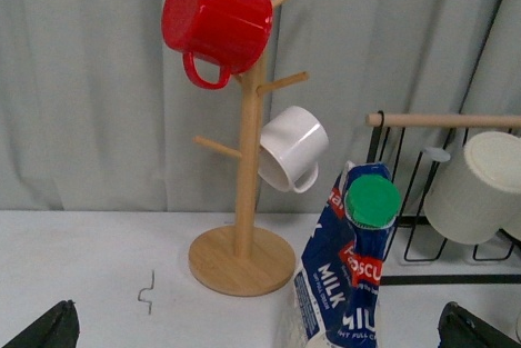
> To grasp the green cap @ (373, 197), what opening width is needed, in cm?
3.0 cm
